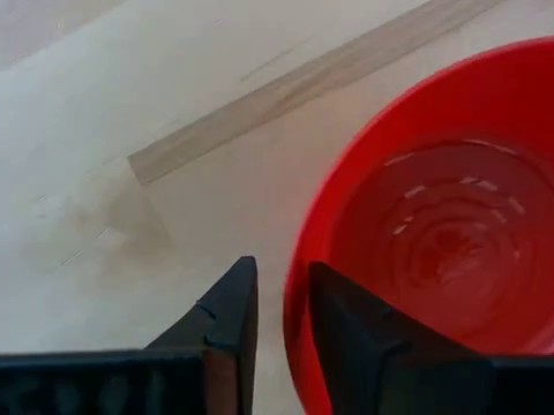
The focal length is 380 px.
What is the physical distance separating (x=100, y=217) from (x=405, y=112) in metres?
0.10

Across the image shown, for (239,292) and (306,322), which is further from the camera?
(306,322)

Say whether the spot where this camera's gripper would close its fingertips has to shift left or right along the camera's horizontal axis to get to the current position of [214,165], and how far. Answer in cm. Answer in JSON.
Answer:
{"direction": "left", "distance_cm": 2.4}

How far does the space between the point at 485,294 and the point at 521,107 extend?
63 mm

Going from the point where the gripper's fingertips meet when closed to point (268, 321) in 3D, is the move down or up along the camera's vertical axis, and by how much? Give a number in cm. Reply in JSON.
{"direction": "down", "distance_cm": 2.1}

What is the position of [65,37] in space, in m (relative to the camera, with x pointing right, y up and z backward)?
(-0.070, 0.056, -0.119)

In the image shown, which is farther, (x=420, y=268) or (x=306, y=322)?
(x=420, y=268)

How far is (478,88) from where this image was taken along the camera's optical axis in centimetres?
11.2

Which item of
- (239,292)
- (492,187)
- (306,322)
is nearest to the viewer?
(239,292)

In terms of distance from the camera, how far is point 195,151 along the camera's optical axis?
12.5 cm

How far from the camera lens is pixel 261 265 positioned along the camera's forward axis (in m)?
0.13

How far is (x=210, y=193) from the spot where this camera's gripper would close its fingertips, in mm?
40

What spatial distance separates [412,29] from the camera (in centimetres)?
12.3

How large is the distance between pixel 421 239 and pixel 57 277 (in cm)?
12.9

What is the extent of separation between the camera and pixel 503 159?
0.13 meters

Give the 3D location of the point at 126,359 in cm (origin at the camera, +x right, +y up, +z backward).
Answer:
(-1.4, -1.5, -3.5)

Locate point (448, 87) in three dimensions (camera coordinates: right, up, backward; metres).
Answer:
(0.049, 0.035, -0.110)

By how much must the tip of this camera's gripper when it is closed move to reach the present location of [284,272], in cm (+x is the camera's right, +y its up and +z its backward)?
(0.0, -0.3, -2.2)

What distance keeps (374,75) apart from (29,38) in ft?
0.38

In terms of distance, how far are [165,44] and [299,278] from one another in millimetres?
86

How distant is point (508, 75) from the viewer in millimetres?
110

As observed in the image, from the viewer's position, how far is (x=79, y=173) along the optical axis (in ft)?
0.41

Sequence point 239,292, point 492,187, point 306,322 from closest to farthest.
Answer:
point 239,292 → point 306,322 → point 492,187

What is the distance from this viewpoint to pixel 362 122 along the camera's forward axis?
12.6 cm

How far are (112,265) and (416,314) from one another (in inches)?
4.26

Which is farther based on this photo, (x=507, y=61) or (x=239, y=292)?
(x=507, y=61)

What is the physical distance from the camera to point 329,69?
0.12 m
